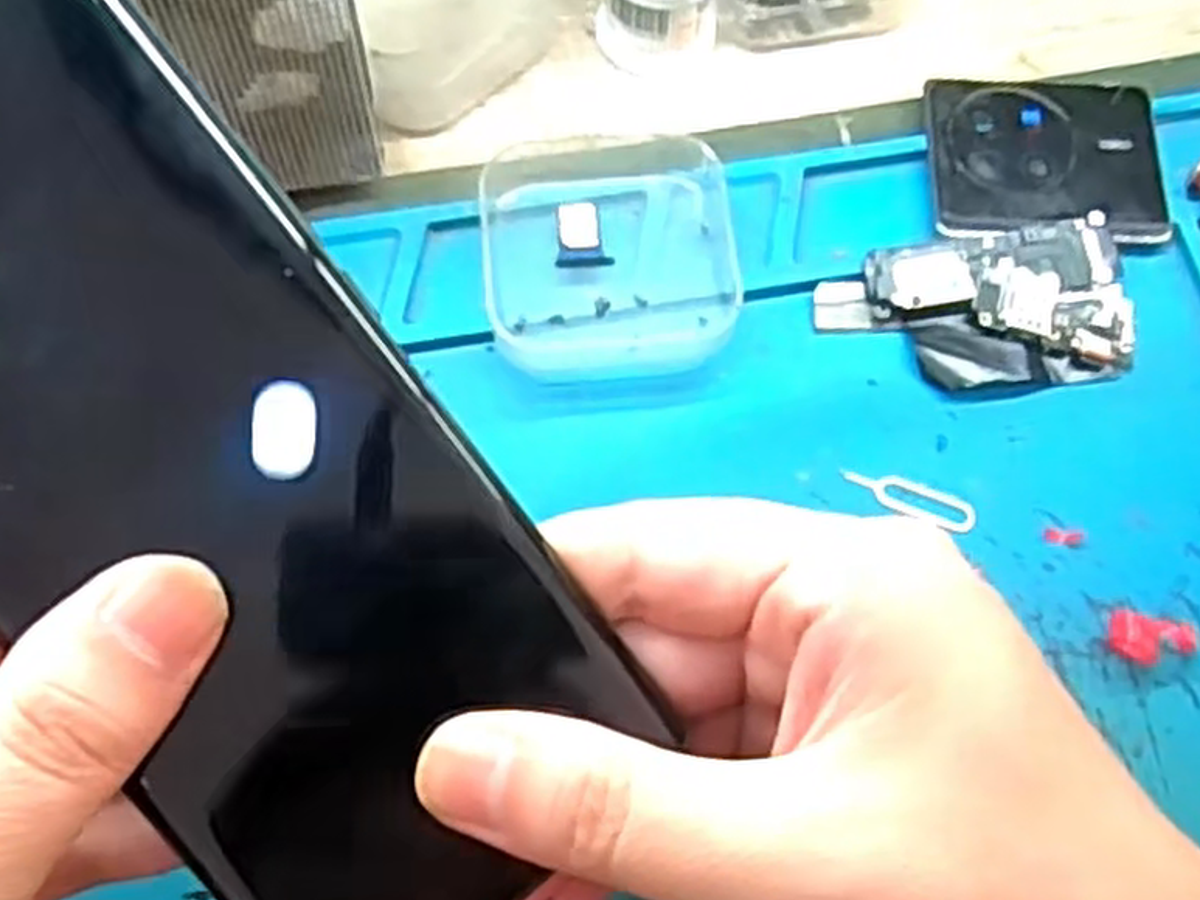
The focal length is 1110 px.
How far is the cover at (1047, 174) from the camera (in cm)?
30.6
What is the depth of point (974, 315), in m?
0.28
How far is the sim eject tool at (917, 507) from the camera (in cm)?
27.6
